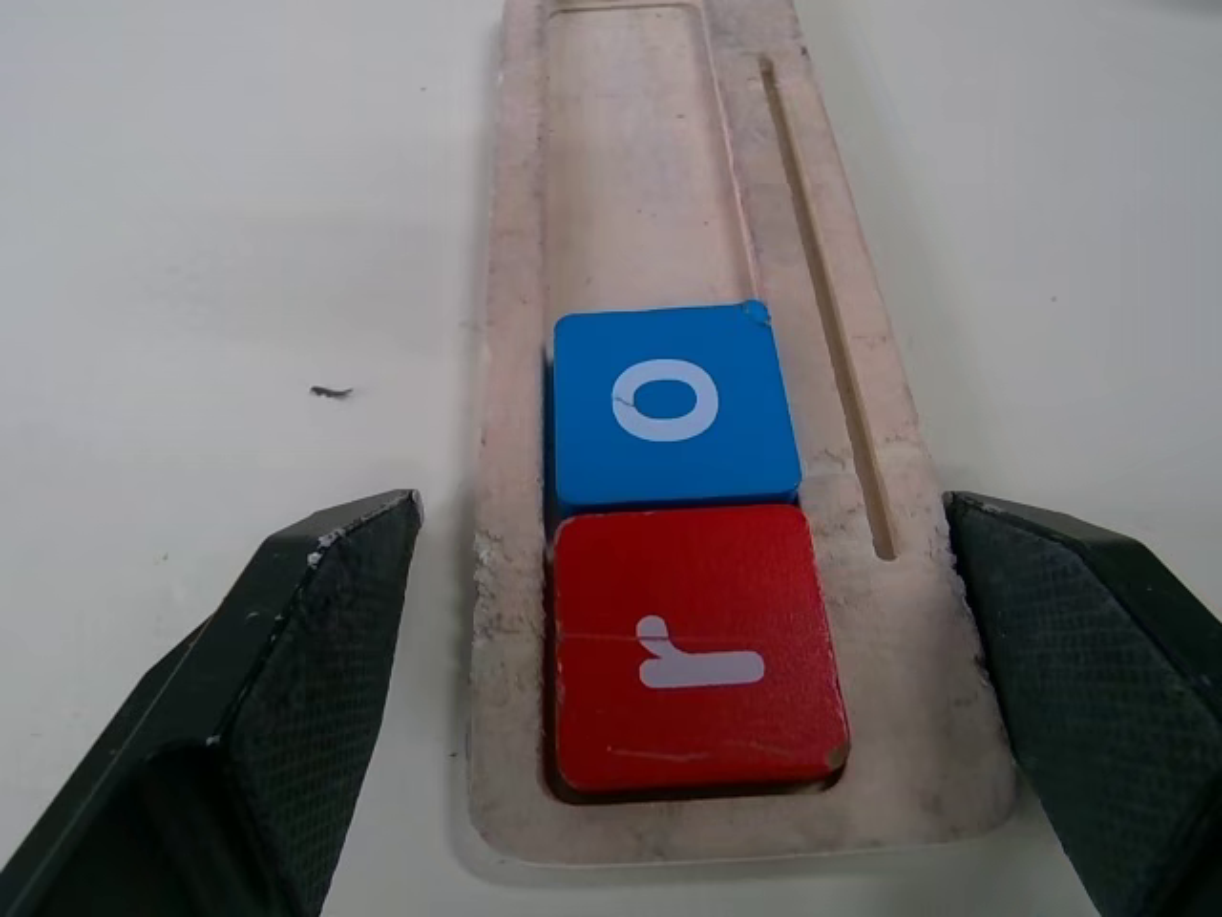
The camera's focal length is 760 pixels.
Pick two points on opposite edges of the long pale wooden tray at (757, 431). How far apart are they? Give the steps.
Physical size ≈ 6.1 cm
Edges: (484, 431), (919, 431)
Size in pixels = 919 − 484 = 435 px
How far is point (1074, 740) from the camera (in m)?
0.07
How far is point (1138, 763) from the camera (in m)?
0.07
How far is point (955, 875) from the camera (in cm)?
8.9
